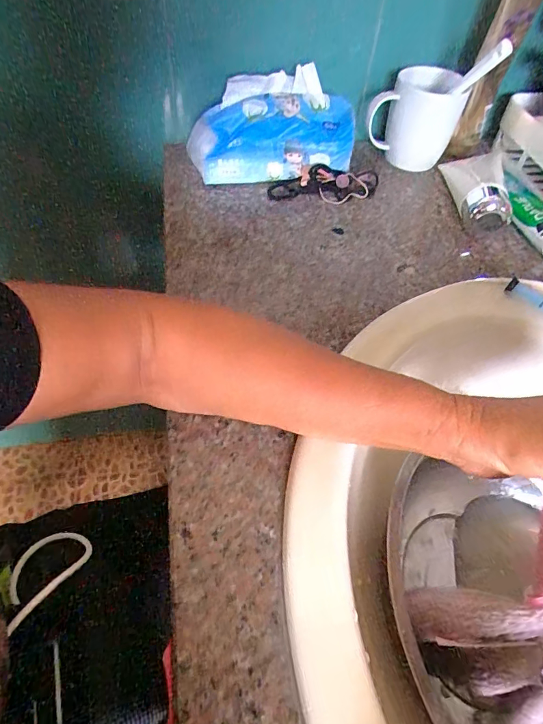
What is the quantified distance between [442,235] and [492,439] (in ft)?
1.06

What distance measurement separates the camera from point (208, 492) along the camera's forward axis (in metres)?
0.29

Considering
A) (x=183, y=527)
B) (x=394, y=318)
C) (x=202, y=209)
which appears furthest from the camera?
(x=202, y=209)

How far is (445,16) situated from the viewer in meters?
0.51

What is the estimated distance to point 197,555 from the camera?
10.31 inches

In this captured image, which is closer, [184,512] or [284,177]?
[184,512]

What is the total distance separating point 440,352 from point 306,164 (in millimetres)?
290

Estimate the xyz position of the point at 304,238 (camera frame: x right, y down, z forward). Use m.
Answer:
(0.036, -0.133, 0.452)

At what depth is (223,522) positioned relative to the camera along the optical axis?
275 mm

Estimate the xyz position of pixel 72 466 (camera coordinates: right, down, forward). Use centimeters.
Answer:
(-52.3, 27.4, 109.7)

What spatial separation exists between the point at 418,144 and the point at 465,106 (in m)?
0.06

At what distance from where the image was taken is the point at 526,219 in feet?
1.52

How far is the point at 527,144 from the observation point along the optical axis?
53.7 centimetres

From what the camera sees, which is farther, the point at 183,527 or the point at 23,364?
the point at 183,527

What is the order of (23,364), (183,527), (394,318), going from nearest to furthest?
(23,364)
(183,527)
(394,318)

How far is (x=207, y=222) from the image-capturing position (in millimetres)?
465

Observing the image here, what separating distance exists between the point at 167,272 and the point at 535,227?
0.40m

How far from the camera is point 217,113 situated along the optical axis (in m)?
0.47

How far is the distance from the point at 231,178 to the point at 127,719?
524 mm

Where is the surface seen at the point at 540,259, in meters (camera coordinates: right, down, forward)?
(0.291, -0.111, 0.452)

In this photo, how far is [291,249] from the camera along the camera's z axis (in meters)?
0.44

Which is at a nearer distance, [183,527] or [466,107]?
[183,527]

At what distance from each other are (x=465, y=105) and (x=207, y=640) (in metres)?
0.59
